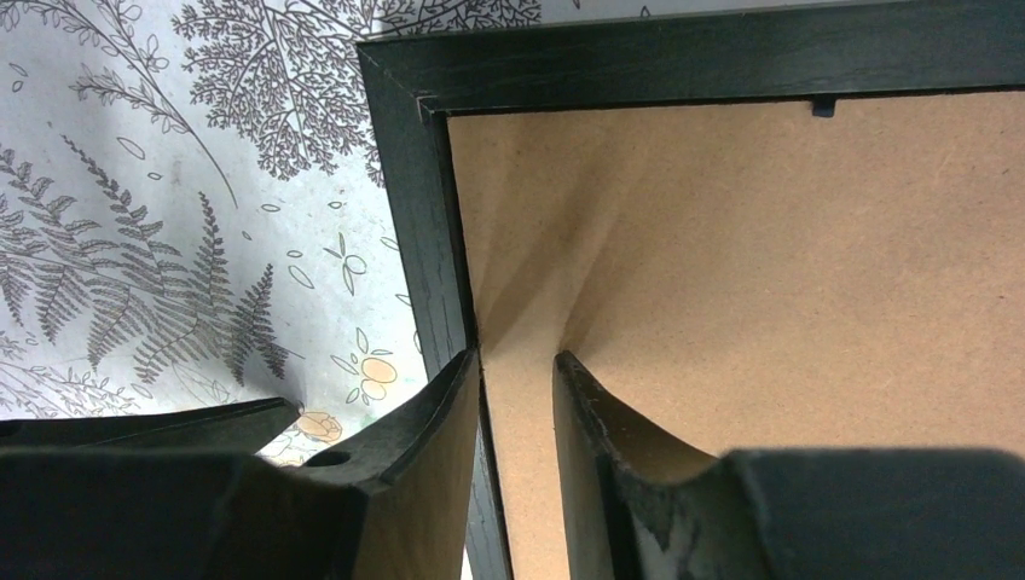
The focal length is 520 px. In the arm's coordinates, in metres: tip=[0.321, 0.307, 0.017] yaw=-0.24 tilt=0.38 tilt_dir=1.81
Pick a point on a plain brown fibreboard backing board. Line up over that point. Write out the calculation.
Plain brown fibreboard backing board: pixel (763, 254)
Going straight down, the gripper lands at: (517, 350)
Gap right in the picture ≈ 0.060 m
Gap up in the picture ≈ 0.036 m
Picture right, in the arm's axes = (cos(yaw), sin(yaw)) = (cos(-0.24), sin(-0.24)) = (0.971, -0.238)
Picture up, in the arm's axes = (-sin(yaw), cos(yaw)) = (0.238, 0.971)
Move = gap right · picture right + gap up · picture up = 0.060 · (0.971, -0.238) + 0.036 · (0.238, 0.971) = (0.067, 0.021) m
Goal = tip + move = (0.321, 0.307) + (0.067, 0.021) = (0.388, 0.328) m
Distance to move = √(0.067² + 0.021²) = 0.070 m
Lined up before the move (within 0.02 m)? 0.070 ≥ 0.02, so no
